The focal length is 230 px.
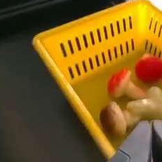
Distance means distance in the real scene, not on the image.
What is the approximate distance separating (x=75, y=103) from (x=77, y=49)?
7.7cm

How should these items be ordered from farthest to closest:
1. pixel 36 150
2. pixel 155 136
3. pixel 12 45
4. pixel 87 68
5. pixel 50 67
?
pixel 12 45, pixel 87 68, pixel 36 150, pixel 50 67, pixel 155 136

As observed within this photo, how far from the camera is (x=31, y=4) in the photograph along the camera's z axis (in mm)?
309

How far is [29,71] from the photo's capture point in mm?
257

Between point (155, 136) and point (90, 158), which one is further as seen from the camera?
point (90, 158)

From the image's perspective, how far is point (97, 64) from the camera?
8.94 inches

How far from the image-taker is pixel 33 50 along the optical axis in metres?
0.28

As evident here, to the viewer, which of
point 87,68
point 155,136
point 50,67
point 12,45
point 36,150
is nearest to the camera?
point 155,136

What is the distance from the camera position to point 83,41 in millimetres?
211

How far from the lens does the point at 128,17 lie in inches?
8.47

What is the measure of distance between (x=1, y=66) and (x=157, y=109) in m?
0.18

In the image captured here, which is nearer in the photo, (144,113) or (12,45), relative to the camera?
(144,113)

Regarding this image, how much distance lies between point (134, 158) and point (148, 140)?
0.01 metres

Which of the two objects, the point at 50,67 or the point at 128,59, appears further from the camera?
the point at 128,59

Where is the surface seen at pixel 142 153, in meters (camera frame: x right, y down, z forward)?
(0.019, 0.023, 0.067)

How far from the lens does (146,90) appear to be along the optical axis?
8.06 inches

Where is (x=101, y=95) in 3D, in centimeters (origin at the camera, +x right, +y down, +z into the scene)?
(1.9, 1.4, 21.3)

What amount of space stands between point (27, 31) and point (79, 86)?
120 mm

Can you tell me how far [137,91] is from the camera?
0.19 m

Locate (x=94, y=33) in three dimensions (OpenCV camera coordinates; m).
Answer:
(0.013, -0.042, 0.209)

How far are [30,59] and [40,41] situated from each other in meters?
0.08

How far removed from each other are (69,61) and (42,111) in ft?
0.17

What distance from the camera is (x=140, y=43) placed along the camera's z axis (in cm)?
23.4
